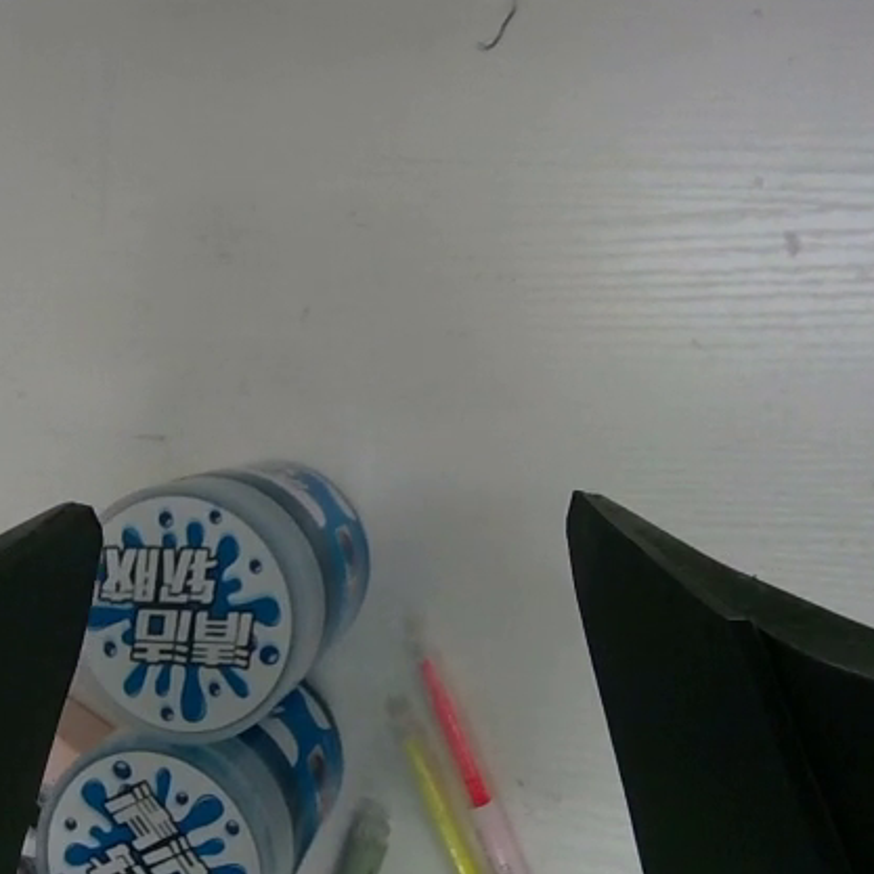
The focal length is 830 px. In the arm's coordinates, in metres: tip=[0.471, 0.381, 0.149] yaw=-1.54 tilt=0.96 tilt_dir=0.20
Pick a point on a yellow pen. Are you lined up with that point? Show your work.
Yellow pen: at (424, 766)
Going straight down, the gripper lands at: (430, 495)
Error right in the picture ≈ -0.004 m
Error up in the picture ≈ -0.084 m
Picture right, in the arm's axes = (cos(yaw), sin(yaw)) = (cos(-1.54), sin(-1.54)) = (0.031, -1.000)
Picture up, in the arm's axes = (-sin(yaw), cos(yaw)) = (1.000, 0.031)
Move = error right · picture right + error up · picture up = -0.004 · (0.031, -1.000) + (-0.084) · (1.000, 0.031) = (-0.084, 0.001) m
New position = tip + move = (0.471, 0.381) + (-0.084, 0.001) = (0.387, 0.382) m
Distance to move = √((-0.084)² + 0.001²) = 0.084 m
Lined up (within 0.02 m)? 0.084 ≥ 0.02, so no
